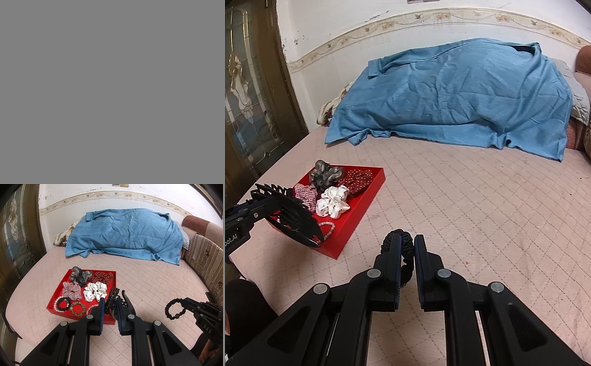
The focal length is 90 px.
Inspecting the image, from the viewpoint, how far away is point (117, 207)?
0.66 metres

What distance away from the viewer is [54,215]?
0.68 m

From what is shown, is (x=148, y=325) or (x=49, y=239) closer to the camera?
(x=148, y=325)

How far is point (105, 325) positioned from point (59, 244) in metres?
0.82

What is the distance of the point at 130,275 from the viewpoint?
427 millimetres

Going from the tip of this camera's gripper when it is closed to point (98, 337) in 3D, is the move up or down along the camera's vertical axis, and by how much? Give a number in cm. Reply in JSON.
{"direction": "down", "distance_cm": 13.7}

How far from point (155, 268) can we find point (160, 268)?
0.05 meters

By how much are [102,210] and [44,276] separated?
2.615ft

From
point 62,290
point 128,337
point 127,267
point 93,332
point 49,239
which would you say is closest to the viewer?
point 93,332

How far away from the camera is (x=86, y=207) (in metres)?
0.67

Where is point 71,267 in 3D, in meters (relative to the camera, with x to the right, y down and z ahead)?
(-0.228, -0.059, 0.464)

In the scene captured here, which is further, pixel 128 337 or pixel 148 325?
pixel 128 337

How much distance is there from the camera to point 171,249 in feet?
1.84

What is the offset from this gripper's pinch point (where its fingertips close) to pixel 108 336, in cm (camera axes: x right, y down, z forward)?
(-0.6, 13.3, 7.7)

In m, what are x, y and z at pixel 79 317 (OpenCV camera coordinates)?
(-0.092, 0.115, 0.221)

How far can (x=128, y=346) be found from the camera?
0.18 meters

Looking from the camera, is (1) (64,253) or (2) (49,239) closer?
(1) (64,253)

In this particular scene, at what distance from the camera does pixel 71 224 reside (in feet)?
2.60

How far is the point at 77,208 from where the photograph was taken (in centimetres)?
67.0

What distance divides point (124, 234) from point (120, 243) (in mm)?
71

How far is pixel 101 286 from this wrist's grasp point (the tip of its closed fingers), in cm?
16.7

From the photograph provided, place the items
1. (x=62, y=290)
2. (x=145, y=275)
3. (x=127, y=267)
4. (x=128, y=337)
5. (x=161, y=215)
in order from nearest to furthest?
(x=128, y=337) → (x=62, y=290) → (x=145, y=275) → (x=127, y=267) → (x=161, y=215)

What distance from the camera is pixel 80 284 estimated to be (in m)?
0.33

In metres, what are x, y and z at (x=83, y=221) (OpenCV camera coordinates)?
(-0.269, -0.553, 0.677)

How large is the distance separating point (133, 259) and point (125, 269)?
0.466 feet

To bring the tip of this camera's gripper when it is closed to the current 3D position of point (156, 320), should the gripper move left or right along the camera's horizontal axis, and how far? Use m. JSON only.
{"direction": "right", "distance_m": 0.045}

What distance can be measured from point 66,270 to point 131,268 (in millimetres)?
372
